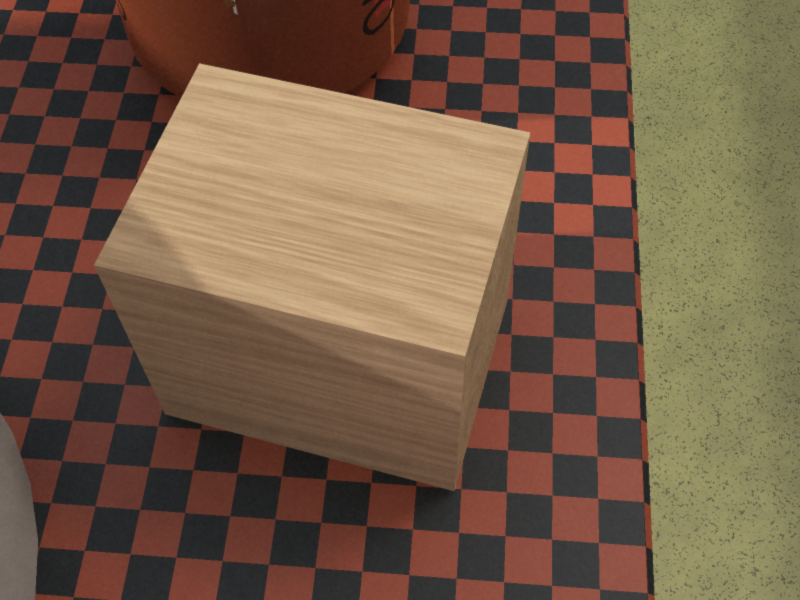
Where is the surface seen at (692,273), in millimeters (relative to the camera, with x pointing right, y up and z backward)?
(350, 32, -1265)

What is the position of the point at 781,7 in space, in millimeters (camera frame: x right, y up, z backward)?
(538, 413, -1494)

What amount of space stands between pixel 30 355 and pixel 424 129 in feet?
0.388

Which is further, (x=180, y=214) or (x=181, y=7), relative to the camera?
(x=181, y=7)

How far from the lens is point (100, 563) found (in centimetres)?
23.5

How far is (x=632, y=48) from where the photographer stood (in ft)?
4.782

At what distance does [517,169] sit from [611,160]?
0.091m

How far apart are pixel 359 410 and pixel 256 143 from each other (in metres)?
0.058

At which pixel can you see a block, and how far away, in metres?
(320,269), 0.197 metres

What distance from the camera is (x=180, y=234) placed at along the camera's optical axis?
201 millimetres

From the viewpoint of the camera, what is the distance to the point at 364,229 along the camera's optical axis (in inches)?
7.92

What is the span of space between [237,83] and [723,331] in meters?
1.085

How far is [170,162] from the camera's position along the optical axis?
0.690ft

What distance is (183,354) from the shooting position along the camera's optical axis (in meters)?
0.221

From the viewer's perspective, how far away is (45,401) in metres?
0.256

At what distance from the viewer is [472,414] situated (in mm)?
240

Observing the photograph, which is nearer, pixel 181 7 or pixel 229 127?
pixel 229 127
